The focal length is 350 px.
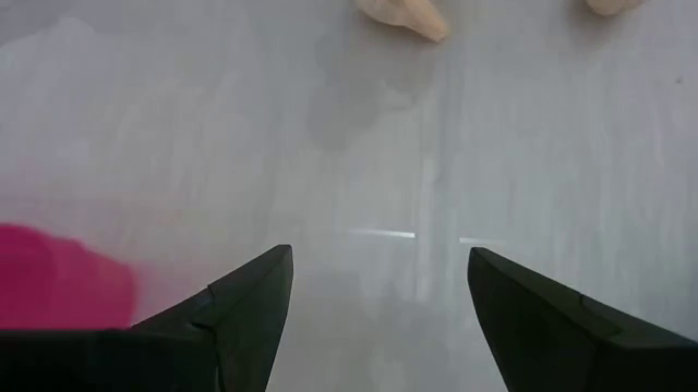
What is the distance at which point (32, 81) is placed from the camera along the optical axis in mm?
203

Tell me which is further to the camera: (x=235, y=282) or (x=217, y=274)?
(x=217, y=274)

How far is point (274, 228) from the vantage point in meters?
0.188

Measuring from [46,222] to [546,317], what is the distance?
22.7 cm

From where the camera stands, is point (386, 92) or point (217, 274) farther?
point (386, 92)

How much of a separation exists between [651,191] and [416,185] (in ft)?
0.461

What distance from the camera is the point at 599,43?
23.4 centimetres

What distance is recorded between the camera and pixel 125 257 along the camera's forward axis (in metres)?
0.180

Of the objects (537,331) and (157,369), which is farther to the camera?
(537,331)

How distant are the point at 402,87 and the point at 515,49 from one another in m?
0.081

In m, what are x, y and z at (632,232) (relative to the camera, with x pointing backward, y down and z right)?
(-0.199, 0.019, 0.159)

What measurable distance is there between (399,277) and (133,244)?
0.455 ft

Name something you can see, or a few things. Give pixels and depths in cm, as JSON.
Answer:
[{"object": "pink tray", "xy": [55, 271], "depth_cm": 13.4}]

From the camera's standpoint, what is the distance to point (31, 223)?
0.182 meters

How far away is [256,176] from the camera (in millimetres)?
195

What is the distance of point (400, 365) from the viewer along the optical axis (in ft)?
0.570

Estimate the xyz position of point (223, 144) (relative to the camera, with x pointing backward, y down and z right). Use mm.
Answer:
(-200, -30, -72)

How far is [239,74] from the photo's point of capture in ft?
0.697
